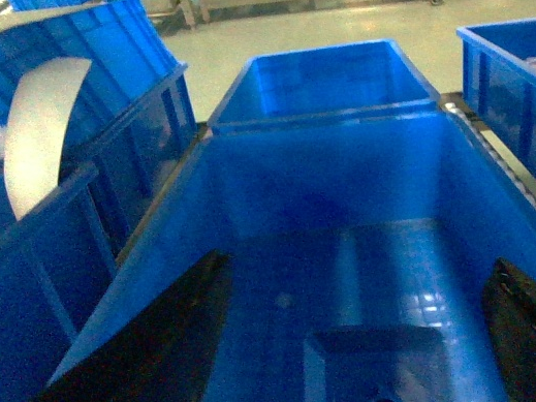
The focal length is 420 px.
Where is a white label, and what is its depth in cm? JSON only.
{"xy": [35, 134], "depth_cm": 47.2}
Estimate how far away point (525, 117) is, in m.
0.653
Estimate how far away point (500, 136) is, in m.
0.768
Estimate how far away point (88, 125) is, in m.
0.568
